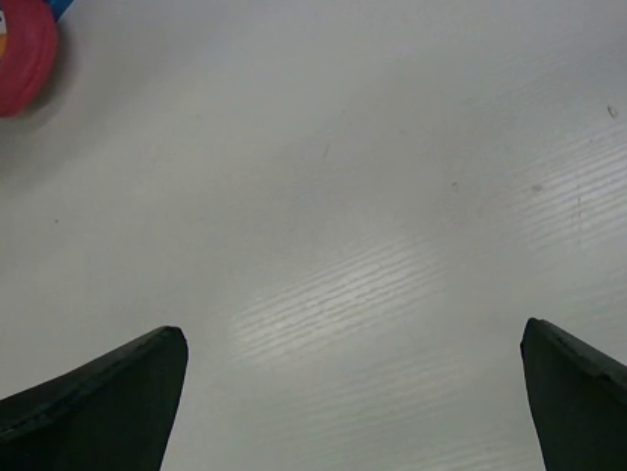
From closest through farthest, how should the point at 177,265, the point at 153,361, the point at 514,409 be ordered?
1. the point at 153,361
2. the point at 514,409
3. the point at 177,265

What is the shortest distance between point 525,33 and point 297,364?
232 mm

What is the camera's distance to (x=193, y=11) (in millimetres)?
406

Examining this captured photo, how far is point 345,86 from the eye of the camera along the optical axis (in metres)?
0.359

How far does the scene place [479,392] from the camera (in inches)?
12.35

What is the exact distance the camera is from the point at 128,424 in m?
0.117

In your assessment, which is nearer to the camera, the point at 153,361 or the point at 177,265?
the point at 153,361

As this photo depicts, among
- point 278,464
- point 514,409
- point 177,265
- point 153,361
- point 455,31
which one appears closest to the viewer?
point 153,361

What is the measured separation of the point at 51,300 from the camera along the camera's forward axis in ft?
1.430

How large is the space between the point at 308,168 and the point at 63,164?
0.628ft

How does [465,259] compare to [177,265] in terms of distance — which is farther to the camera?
[177,265]

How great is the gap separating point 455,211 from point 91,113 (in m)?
0.269

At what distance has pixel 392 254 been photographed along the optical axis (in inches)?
13.36

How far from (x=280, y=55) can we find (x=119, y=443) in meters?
0.306

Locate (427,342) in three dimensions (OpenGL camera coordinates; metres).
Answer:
(0.065, -0.061, -0.327)

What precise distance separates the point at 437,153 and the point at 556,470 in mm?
237

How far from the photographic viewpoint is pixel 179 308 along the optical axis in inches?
15.50

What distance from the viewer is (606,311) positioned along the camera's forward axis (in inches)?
11.47

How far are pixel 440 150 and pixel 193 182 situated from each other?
0.164 m

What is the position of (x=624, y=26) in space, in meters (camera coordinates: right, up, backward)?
(0.165, 0.111, -0.299)

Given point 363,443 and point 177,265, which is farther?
point 177,265

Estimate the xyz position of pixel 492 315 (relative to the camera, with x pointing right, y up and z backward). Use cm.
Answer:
(9.9, -4.4, -31.4)

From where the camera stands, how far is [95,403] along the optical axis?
0.342ft
